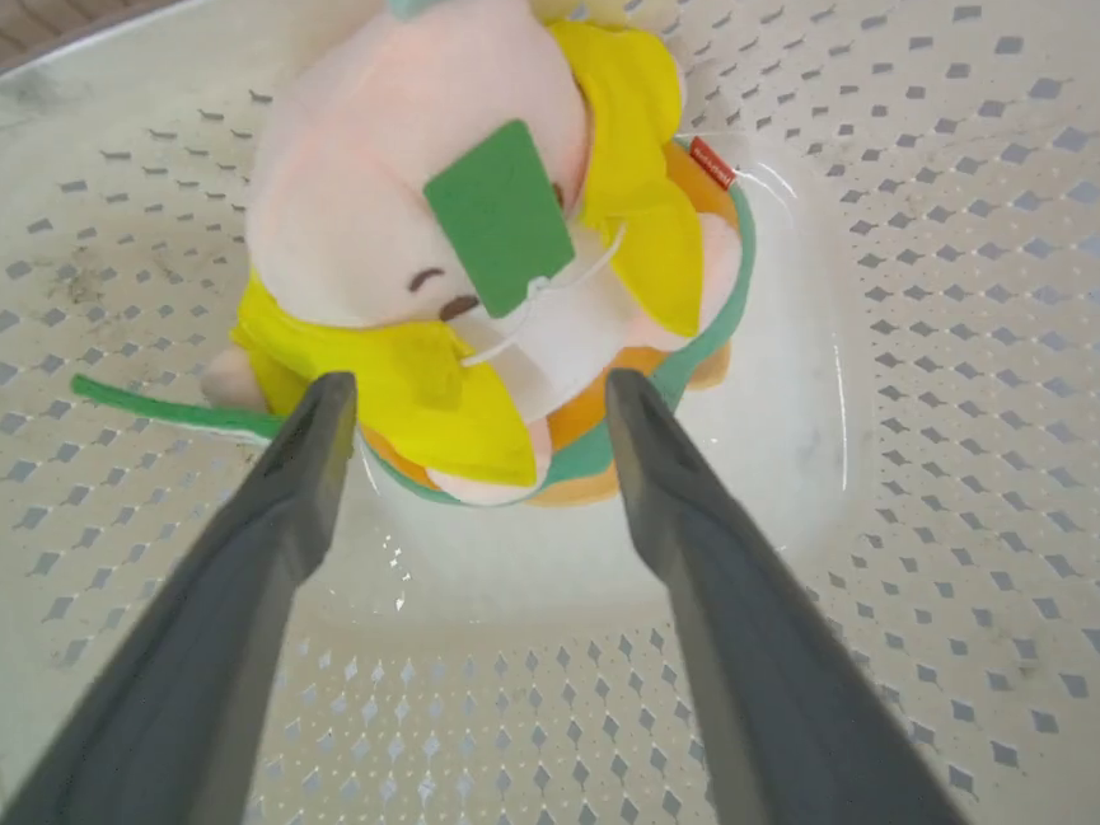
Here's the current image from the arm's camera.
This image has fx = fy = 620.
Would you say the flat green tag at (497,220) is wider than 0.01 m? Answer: Yes
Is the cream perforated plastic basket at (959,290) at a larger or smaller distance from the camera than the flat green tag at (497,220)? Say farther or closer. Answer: Farther
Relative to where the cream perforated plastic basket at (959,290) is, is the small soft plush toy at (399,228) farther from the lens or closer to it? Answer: Closer
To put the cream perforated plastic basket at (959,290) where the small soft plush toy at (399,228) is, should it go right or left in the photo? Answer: Left
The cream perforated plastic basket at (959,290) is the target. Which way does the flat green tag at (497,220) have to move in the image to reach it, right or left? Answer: Right
